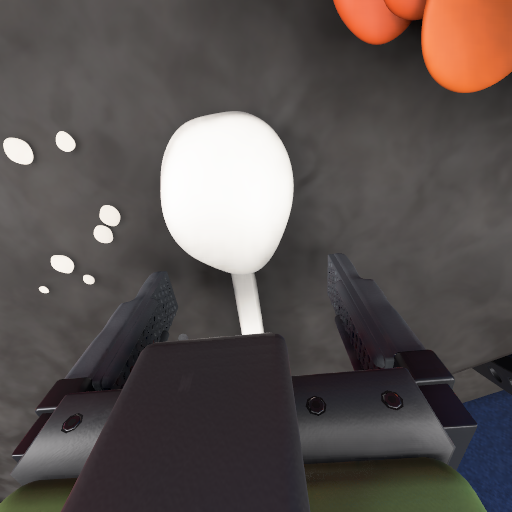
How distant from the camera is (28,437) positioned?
0.073 m

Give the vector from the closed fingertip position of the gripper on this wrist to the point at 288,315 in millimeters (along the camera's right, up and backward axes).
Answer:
(29, -30, -41)

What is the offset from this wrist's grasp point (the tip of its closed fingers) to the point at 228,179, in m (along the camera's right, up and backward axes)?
(-0.010, 0.055, 0.027)

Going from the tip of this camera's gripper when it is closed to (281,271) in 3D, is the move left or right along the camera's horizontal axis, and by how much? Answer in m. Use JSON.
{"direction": "right", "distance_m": 0.022}

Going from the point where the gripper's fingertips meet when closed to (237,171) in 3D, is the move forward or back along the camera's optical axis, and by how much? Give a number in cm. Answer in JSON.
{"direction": "back", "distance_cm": 2.9}

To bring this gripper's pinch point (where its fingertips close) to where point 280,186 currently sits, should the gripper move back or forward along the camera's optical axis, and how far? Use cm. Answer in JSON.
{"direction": "back", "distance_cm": 2.3}

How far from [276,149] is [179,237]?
71mm

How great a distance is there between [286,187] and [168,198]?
0.207 ft

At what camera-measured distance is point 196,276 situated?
0.181 m

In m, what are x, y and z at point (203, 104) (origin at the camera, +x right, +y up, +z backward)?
(-0.027, 0.079, -0.133)

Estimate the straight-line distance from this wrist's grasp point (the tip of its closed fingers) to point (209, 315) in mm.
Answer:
59

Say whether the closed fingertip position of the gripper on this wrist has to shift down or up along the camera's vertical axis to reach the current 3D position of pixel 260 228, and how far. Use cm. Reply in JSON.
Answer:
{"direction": "up", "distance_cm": 3.1}

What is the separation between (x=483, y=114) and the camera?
0.137 metres

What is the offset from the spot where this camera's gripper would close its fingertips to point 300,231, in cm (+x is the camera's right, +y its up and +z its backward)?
(3.3, 3.2, -0.9)

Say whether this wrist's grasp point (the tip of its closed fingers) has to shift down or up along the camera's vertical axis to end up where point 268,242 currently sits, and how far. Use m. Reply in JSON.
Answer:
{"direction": "up", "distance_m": 0.024}

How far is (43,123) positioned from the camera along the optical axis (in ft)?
0.447

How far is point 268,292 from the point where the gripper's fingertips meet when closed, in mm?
35

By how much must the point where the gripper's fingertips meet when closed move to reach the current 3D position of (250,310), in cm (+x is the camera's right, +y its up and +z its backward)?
(0.0, -2.2, -2.0)

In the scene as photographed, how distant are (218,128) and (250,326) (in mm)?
126

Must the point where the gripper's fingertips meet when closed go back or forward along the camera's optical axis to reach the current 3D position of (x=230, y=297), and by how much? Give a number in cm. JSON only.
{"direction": "forward", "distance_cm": 3.2}
